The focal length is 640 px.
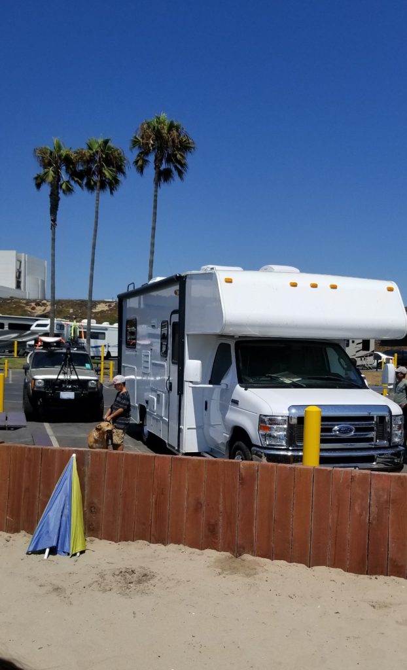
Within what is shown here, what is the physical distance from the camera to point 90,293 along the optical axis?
34.6 metres

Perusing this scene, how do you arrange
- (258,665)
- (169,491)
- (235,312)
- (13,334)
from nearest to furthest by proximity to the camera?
(258,665), (169,491), (235,312), (13,334)

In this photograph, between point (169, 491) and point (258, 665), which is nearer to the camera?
point (258, 665)

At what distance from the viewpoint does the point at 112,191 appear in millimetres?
34688

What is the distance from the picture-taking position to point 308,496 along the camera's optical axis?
228 inches

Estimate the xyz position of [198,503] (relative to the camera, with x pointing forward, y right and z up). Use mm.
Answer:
(6094, -46, -1594)

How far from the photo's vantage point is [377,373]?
35.6 metres

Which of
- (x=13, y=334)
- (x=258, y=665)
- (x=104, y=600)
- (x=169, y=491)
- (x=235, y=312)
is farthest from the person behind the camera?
(x=13, y=334)

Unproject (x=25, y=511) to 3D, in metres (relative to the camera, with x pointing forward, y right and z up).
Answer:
(6.49, -1.80, -1.78)

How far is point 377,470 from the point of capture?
7.47 meters

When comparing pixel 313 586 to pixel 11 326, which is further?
pixel 11 326

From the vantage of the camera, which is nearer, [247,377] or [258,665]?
[258,665]

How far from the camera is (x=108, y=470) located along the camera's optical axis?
6367mm

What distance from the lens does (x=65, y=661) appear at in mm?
4160

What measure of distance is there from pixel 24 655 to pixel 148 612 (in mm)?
976

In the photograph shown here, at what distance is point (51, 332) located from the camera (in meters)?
34.3

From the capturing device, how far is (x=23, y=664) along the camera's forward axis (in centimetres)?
412

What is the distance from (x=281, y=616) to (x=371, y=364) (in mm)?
33083

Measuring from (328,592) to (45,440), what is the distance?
7.44m

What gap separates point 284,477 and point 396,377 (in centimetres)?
654

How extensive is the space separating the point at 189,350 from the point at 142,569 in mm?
3467

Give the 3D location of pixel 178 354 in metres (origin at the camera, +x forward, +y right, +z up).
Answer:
(8.67, -0.34, -0.26)

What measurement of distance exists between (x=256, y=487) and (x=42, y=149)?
31.6 m
